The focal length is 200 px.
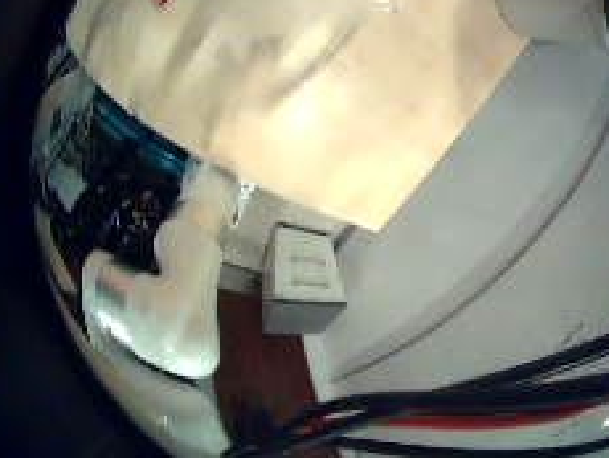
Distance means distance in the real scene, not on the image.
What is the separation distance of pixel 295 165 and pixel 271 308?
3.102ft

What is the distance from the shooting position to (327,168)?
0.33 meters

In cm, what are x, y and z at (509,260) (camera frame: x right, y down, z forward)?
(64.2, 16.9, 44.1)

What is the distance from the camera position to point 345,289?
1.28 metres

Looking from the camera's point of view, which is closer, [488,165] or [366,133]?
[366,133]

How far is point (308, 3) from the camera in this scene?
158mm

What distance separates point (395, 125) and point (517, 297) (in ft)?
2.24

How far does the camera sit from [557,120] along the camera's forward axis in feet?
0.73

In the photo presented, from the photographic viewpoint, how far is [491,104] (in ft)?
1.55

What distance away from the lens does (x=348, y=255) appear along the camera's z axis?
130.7cm

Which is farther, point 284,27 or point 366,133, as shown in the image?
point 366,133

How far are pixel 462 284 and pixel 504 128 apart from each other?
2.197 feet

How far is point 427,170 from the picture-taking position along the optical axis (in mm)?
337

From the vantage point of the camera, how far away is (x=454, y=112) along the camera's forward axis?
244mm

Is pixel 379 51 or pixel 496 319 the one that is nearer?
pixel 379 51

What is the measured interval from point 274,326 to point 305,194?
1127mm

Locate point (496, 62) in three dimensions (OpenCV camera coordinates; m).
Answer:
(0.333, -0.298, 0.154)

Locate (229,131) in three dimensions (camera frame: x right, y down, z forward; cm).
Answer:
(-12.5, -13.7, 29.0)

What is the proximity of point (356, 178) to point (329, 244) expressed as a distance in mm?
1052

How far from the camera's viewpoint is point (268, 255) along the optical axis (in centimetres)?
144.1

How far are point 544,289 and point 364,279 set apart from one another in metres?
0.88
